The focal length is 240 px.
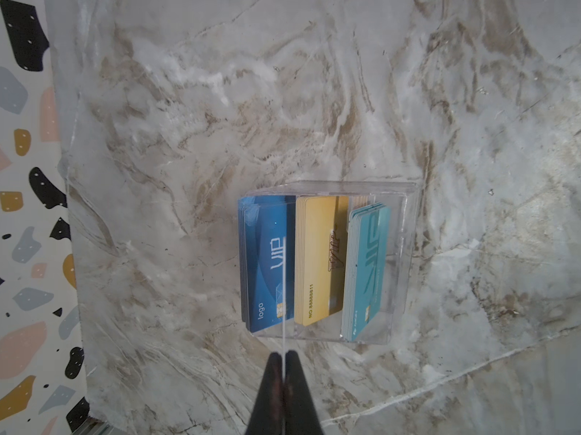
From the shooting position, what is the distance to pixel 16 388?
0.28 meters

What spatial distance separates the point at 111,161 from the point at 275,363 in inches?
10.72

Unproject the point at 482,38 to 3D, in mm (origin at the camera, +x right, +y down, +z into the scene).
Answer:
(123, -108, 166)

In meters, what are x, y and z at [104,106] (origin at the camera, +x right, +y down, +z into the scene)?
(-0.188, -0.105, 0.244)

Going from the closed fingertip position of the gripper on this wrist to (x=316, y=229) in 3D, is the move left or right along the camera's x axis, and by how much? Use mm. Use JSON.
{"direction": "right", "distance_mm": 19}

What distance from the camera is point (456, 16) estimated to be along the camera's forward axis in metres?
0.17

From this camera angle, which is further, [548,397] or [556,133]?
[548,397]

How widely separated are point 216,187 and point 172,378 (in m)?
0.24

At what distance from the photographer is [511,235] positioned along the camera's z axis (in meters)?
0.18

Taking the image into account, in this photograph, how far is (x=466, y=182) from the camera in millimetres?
184

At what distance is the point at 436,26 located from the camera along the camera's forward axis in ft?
0.56

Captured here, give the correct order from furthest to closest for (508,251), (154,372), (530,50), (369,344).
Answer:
(154,372)
(369,344)
(508,251)
(530,50)

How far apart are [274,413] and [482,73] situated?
0.715ft

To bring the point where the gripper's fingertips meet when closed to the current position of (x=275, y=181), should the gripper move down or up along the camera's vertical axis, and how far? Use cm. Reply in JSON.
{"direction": "up", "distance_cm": 8.3}

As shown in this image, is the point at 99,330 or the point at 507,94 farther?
the point at 99,330

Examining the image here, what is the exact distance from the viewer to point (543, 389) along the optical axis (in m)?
0.20

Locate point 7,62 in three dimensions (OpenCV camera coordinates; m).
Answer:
(-0.278, -0.143, 0.237)

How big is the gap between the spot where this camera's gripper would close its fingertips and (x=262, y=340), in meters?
0.18

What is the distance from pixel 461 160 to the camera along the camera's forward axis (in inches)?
7.16

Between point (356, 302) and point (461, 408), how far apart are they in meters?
0.16

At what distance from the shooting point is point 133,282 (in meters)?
0.28

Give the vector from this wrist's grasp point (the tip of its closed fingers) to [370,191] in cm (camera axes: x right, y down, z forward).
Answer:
(6.6, -7.2, 10.3)

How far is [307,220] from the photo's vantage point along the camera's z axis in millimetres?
155

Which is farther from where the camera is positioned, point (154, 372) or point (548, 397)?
point (154, 372)

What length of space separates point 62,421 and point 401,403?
0.47 m

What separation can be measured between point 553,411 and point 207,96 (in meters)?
0.38

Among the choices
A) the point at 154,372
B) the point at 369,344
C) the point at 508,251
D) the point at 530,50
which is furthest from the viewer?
the point at 154,372
